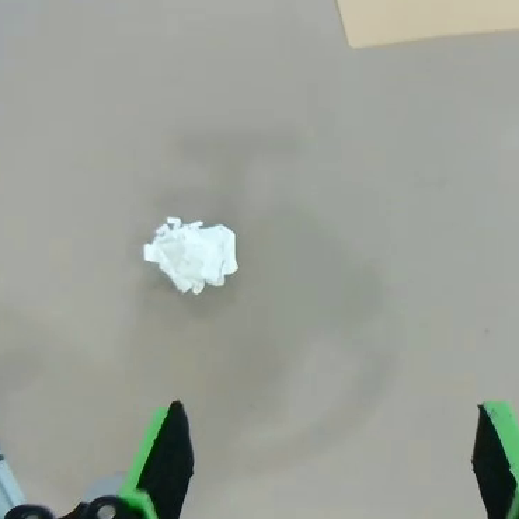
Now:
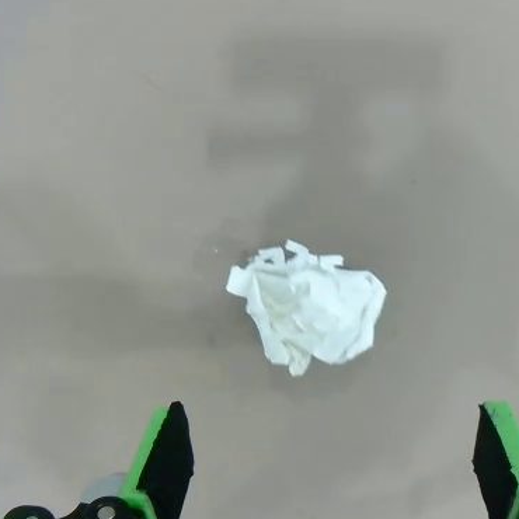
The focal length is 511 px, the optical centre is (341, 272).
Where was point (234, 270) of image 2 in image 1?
[147, 246]
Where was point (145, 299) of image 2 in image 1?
[104, 287]
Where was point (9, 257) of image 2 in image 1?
[16, 292]
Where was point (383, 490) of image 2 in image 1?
[288, 367]
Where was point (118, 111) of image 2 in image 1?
[60, 185]
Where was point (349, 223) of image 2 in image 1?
[202, 203]
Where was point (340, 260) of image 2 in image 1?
[201, 223]
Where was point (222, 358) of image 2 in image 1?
[158, 307]
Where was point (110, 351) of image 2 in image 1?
[92, 328]
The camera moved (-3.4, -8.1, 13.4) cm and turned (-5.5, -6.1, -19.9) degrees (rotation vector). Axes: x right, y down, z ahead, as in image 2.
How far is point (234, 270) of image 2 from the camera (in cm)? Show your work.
In image 1: (147, 246)
Lens distortion: too large to triangulate
Depth by eye ≈ 17.7 cm
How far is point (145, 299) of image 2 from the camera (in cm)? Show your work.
In image 1: (104, 287)
Lens distortion: too large to triangulate
Depth by eye ≈ 19.6 cm
